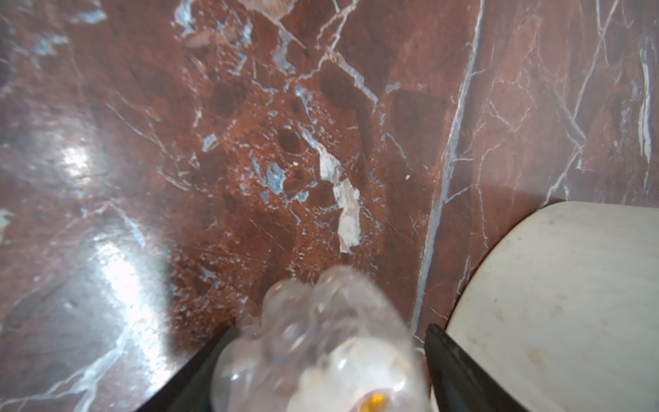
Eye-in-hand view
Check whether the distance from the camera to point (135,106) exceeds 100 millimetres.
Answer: Nope
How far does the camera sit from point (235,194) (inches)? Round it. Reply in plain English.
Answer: Relative to the camera, point (235,194) sits at a depth of 3 inches.
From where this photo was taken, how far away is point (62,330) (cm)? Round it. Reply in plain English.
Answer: The range from the camera to point (62,330) is 8 centimetres.
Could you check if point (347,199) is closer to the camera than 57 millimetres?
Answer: Nope
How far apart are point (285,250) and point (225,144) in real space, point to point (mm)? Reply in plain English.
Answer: Measured in 3D, the distance from point (285,250) to point (225,144) is 46 millimetres.
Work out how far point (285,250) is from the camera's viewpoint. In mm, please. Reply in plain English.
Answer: From where the picture was taken, point (285,250) is about 99 millimetres away.
